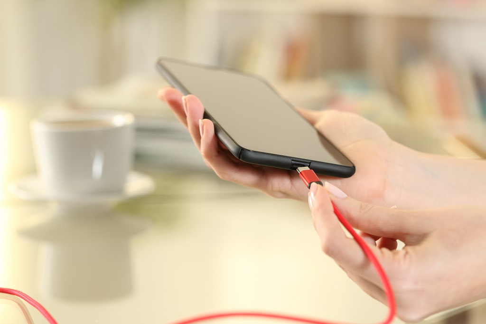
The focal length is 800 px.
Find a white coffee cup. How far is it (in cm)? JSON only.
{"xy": [83, 150], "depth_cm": 67.8}
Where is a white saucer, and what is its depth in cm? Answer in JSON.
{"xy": [38, 193], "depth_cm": 68.2}
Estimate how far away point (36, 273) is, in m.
0.560
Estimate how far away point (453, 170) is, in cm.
65.0
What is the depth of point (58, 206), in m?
0.685
